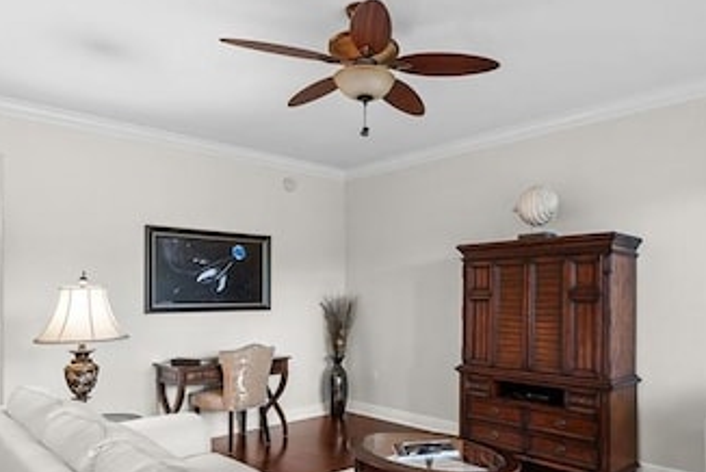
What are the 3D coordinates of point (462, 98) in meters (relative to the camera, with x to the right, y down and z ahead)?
(0.78, -0.91, 3.80)

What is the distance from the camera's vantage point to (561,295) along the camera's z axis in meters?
3.45

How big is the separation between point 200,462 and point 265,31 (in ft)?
6.92

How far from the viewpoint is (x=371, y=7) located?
2243mm

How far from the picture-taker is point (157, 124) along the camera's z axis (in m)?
4.72

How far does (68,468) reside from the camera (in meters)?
1.73

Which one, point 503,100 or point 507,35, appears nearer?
point 507,35

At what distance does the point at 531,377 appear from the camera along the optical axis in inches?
139

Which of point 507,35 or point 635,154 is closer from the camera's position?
point 507,35

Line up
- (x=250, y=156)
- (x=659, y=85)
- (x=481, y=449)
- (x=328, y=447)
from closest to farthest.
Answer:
(x=481, y=449)
(x=659, y=85)
(x=328, y=447)
(x=250, y=156)

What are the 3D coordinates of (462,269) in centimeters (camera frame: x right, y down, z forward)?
(92, 29, 443)

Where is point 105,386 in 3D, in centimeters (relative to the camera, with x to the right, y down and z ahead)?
(-183, 118, 451)

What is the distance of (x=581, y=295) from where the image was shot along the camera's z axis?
11.0ft

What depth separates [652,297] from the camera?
341 centimetres

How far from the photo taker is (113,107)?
434cm

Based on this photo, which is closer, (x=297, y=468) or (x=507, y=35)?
(x=507, y=35)

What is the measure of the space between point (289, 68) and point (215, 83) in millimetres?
576

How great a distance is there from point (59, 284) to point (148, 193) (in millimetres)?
953

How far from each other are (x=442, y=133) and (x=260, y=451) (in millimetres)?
2931

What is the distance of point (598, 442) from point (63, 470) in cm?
282

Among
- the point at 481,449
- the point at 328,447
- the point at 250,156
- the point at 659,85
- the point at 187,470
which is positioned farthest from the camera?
the point at 250,156

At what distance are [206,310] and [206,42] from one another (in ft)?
8.27

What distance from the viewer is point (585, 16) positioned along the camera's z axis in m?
2.64
